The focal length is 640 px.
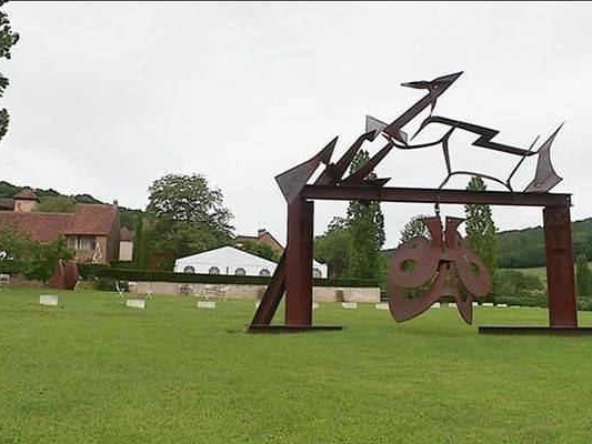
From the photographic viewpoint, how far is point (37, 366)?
788 centimetres

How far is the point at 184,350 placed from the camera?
32.6 ft

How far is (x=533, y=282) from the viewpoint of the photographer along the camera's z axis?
4793 centimetres

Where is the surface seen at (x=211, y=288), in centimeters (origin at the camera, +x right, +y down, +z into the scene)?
(-515, 403, 3882)

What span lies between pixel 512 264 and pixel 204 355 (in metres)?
51.2

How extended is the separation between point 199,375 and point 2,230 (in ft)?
98.2

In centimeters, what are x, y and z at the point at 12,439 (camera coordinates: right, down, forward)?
(-217, 167, 486)

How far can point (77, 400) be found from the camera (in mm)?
6154

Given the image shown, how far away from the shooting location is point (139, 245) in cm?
5016

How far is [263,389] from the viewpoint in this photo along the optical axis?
697 cm

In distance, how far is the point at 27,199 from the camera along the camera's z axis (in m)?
67.0

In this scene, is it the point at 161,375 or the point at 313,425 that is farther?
the point at 161,375

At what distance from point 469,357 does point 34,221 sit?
161 feet

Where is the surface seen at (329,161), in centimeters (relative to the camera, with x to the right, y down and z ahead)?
(74, -134, 1412)

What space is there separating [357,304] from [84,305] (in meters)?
15.8

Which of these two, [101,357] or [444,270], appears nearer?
[101,357]

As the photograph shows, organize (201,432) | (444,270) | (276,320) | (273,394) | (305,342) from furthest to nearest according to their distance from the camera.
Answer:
(276,320)
(444,270)
(305,342)
(273,394)
(201,432)

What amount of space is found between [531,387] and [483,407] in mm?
1475

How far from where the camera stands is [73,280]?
114ft

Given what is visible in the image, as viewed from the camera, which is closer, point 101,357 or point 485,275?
point 101,357

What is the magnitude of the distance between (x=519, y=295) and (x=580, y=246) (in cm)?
1010

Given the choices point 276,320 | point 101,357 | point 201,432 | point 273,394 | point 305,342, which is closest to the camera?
point 201,432

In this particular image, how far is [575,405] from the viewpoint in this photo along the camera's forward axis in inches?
257
